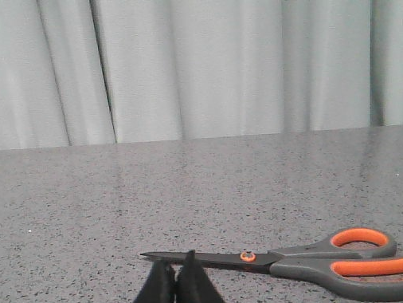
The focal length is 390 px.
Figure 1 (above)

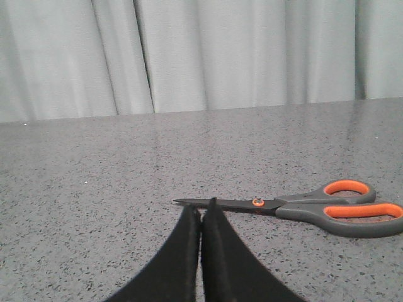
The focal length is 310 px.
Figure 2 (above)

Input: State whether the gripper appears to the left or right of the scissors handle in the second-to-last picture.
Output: Left.
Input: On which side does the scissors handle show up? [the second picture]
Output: Right.
